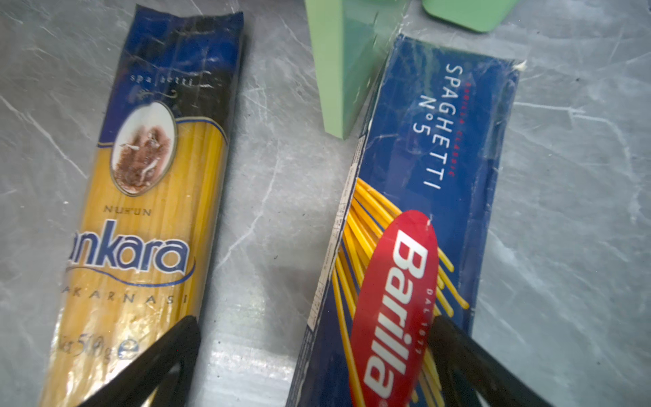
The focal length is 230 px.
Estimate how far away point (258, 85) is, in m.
0.17
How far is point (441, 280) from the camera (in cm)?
10.1
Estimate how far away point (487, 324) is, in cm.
12.9
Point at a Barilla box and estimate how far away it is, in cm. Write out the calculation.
Position in the image: (405, 248)
Opposite edges: (336, 217), (482, 255)
Apparent size = sqrt((482 - 336)**2 + (255 - 217)**2) = 151 px
True size ~ 7.1 cm
Depth = focal length * true size / apparent size = 230 * 7.1 / 151 = 10.8 cm
